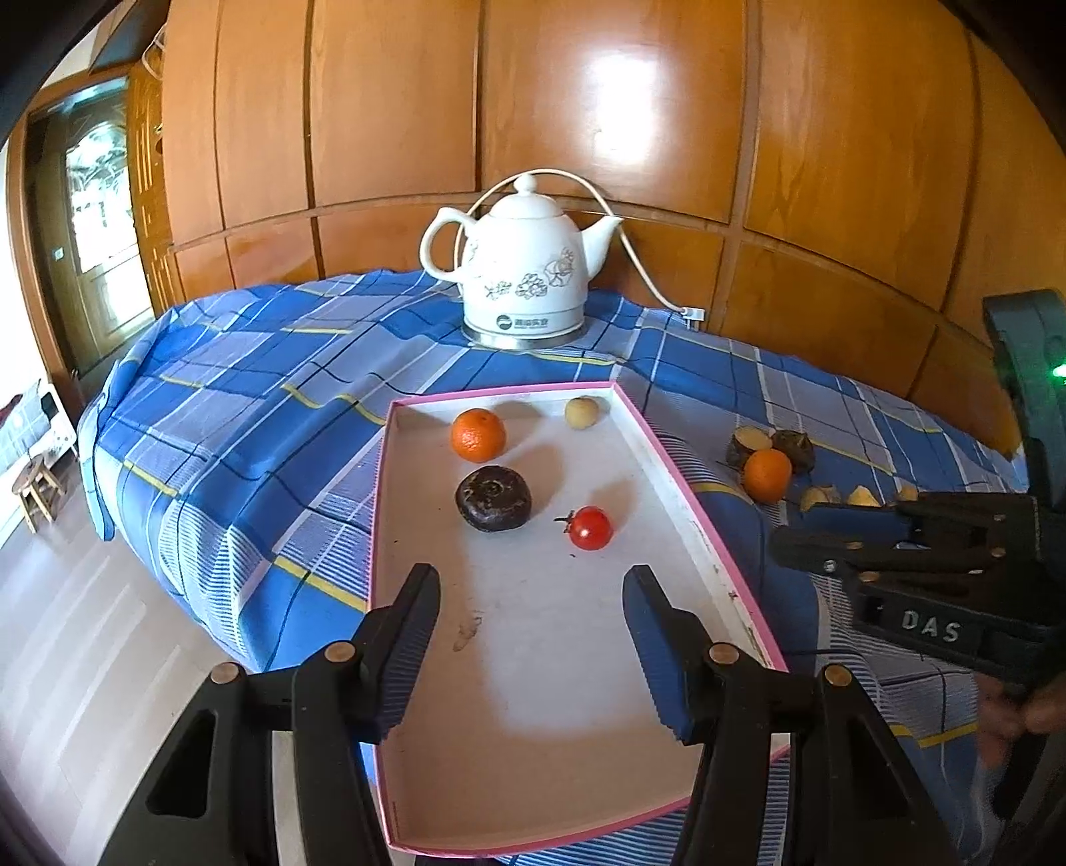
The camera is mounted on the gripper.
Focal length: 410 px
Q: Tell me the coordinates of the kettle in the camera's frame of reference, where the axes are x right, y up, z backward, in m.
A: (-0.002, 0.206, -0.391)
